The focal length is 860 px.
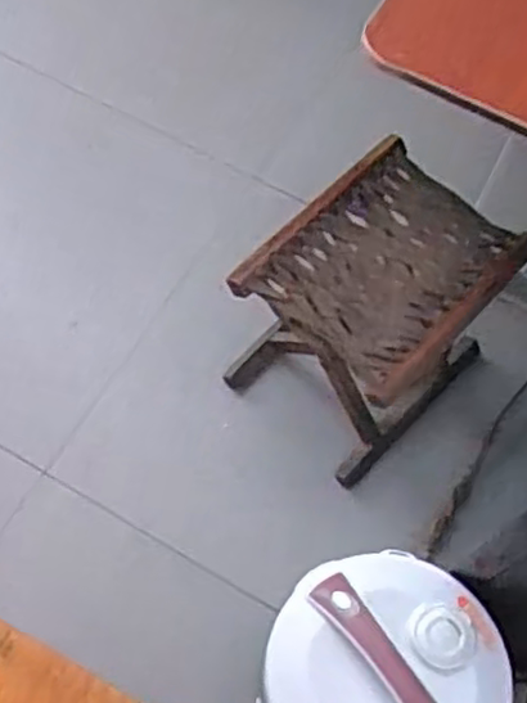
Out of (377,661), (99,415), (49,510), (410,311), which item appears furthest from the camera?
(99,415)

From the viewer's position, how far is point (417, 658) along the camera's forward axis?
868mm

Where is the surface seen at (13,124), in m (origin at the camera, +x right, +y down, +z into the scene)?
(-0.393, -0.354, 1.361)

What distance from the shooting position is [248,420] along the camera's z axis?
1263 millimetres

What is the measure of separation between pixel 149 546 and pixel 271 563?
0.179m

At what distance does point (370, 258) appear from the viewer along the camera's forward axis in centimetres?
103.8

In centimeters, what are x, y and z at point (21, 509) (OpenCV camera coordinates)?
(-32.4, 21.1, 112.8)

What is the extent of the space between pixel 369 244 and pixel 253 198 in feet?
1.354

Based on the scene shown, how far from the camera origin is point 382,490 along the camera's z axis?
3.981 ft

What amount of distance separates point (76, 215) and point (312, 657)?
2.658 feet

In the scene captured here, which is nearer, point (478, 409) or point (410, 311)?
point (410, 311)

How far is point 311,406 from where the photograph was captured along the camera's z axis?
49.13 inches

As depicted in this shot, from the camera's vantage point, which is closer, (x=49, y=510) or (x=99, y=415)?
(x=49, y=510)

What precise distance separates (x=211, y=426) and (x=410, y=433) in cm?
29.1

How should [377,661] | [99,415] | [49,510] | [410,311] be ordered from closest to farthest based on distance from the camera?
[377,661], [410,311], [49,510], [99,415]

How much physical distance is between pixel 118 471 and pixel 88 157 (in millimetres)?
521

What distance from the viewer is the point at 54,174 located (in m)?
1.382

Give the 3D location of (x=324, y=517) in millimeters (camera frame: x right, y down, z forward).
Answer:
(86, 236, 1213)

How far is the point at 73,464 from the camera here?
1218mm

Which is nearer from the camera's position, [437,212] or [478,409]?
[437,212]

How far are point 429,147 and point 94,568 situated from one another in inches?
31.29

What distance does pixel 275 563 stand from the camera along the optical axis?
3.926 feet

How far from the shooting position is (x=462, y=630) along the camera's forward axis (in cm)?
87.5
